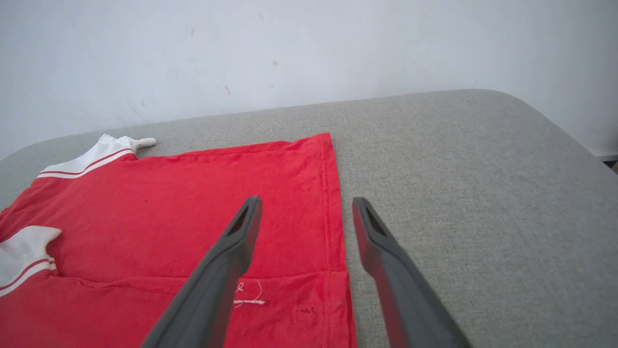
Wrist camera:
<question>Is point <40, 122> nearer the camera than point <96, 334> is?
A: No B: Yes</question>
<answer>A</answer>
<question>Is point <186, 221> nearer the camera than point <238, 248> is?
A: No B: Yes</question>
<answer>A</answer>
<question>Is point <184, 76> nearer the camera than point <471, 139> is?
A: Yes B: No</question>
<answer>B</answer>
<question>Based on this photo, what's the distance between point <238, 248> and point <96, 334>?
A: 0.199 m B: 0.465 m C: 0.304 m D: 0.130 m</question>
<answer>A</answer>
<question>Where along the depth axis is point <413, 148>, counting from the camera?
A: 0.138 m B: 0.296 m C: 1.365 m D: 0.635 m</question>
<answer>B</answer>
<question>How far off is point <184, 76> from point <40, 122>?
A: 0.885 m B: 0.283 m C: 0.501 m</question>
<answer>C</answer>
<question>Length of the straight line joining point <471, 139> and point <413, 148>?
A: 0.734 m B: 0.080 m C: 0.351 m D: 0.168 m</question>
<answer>B</answer>
